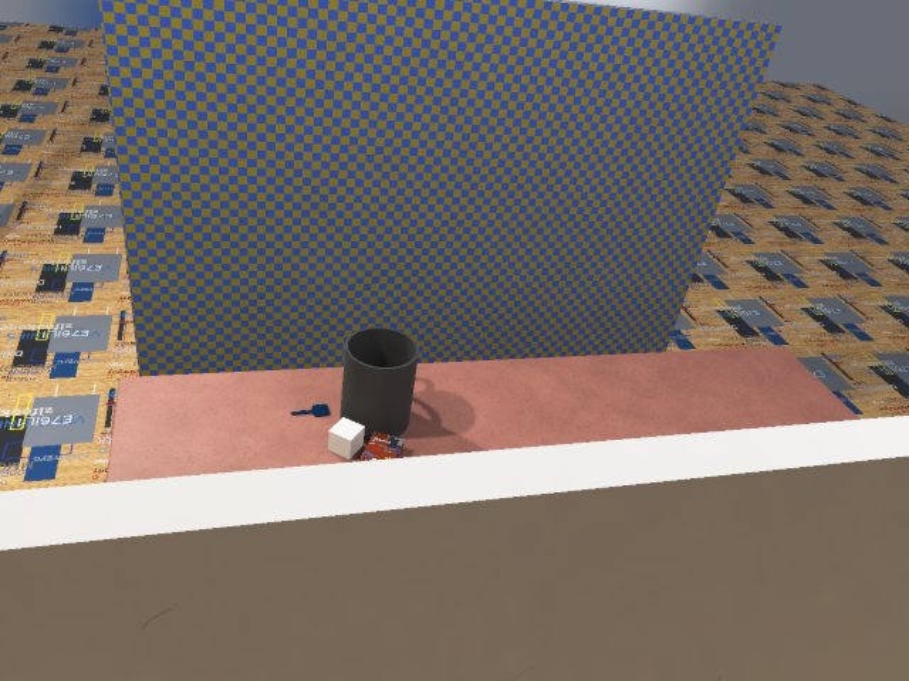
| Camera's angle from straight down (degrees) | 57° |
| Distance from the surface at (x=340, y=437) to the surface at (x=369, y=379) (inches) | 3 in |
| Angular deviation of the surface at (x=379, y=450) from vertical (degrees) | 90° |
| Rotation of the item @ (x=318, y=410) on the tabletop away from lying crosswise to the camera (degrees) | 19° |
